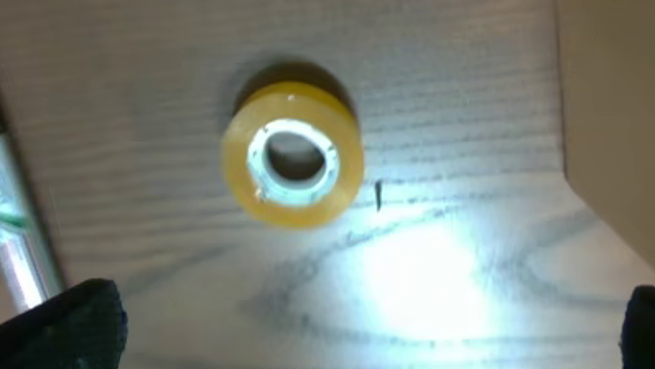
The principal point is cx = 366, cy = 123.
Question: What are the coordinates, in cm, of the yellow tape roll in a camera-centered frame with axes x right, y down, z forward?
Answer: [-2.9, -0.6, 19.7]

